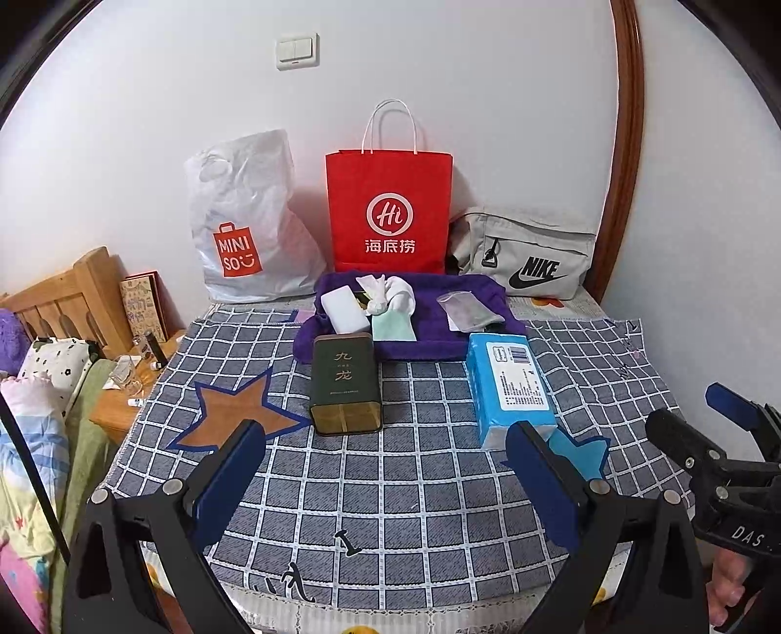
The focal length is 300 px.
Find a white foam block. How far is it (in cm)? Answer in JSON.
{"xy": [342, 309], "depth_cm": 45.9}
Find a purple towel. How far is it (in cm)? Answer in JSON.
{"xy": [438, 344], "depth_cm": 42.7}
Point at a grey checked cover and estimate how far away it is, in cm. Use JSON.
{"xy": [405, 516], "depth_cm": 27.0}
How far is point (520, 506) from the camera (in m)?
0.271
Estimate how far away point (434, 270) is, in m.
0.595
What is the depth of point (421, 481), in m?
0.302
